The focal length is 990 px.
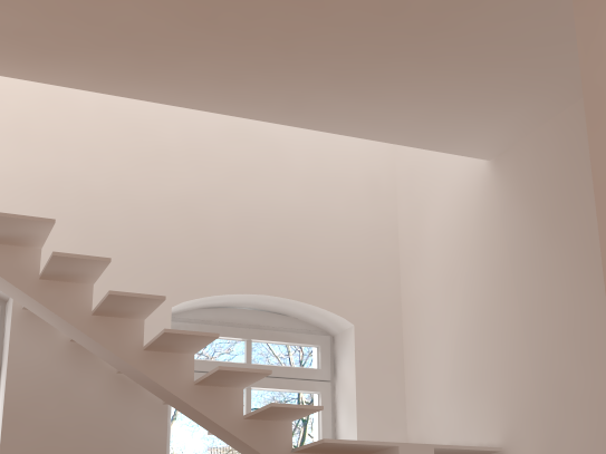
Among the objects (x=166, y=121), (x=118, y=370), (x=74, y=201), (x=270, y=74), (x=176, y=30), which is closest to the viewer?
(x=176, y=30)

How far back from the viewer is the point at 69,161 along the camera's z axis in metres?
6.42

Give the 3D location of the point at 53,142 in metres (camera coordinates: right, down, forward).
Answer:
(-1.62, -0.55, 6.41)

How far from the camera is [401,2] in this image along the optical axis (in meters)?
4.51

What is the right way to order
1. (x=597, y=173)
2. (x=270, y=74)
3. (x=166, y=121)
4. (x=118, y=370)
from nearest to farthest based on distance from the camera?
(x=597, y=173)
(x=270, y=74)
(x=118, y=370)
(x=166, y=121)

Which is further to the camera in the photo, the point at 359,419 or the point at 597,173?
the point at 359,419

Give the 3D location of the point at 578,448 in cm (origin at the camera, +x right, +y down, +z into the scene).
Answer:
(141, 114, 506)

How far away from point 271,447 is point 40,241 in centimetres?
174

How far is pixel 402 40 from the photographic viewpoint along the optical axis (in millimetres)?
4826

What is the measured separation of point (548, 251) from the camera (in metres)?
5.52

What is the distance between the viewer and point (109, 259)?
5.13m

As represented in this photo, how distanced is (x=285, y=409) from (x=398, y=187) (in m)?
2.50

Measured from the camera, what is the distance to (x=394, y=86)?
17.3 feet

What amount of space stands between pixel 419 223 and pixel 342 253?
580mm

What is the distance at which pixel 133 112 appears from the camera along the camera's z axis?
6.71 meters

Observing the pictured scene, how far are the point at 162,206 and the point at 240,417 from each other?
166cm

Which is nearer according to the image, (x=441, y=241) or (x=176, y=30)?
(x=176, y=30)

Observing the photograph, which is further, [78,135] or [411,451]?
[78,135]

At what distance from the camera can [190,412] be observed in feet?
18.4

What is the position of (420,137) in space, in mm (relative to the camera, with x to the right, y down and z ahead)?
(693, -528, 5870)

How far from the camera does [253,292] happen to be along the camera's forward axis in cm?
663

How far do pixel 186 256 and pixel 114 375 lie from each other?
937mm

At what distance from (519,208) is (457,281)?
2.53ft
